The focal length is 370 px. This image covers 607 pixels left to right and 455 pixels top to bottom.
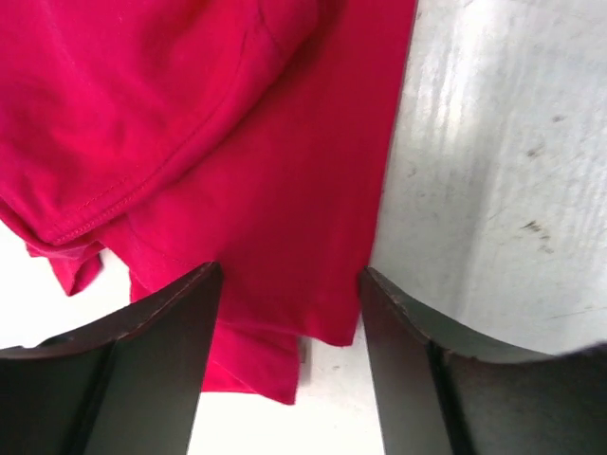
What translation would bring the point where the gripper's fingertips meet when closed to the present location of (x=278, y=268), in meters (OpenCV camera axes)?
(-0.004, -0.003, -0.003)

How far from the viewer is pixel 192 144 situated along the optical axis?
13.1 cm

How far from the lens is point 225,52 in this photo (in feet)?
0.392

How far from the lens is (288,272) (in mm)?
147

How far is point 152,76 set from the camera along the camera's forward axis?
0.125 metres

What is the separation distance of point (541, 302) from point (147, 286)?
0.154 meters

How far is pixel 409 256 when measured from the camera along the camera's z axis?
144 millimetres

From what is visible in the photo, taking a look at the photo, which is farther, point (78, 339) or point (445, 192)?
point (445, 192)

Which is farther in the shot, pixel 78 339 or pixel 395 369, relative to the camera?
pixel 395 369

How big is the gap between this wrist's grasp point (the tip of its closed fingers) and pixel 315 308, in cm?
1.7

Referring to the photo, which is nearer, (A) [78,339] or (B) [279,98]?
(A) [78,339]

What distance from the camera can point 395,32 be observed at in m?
0.118

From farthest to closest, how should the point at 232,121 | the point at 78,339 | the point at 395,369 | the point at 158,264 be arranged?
1. the point at 158,264
2. the point at 232,121
3. the point at 395,369
4. the point at 78,339

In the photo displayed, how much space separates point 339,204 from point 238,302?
2.23 inches

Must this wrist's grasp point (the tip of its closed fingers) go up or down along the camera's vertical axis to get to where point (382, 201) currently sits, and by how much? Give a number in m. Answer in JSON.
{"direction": "up", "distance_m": 0.029}

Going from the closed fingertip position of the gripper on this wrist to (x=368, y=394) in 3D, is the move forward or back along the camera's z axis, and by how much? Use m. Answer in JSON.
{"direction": "forward", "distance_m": 0.024}

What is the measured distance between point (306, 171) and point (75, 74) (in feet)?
0.299

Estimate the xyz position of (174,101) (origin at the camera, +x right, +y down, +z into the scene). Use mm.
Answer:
(-44, -45, 129)

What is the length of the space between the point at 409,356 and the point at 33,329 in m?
0.339

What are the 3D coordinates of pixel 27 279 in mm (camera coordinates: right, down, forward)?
(-214, 37, 288)

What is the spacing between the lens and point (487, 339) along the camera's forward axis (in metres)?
0.079

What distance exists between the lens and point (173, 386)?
10.1cm

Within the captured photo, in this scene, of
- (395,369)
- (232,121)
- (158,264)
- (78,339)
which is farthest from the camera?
(158,264)

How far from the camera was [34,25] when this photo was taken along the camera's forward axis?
13.7 centimetres

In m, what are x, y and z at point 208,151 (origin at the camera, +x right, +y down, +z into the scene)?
(-0.034, -0.029, 0.134)

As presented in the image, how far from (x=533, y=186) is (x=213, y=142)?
10.7 cm

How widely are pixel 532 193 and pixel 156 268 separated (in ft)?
0.463
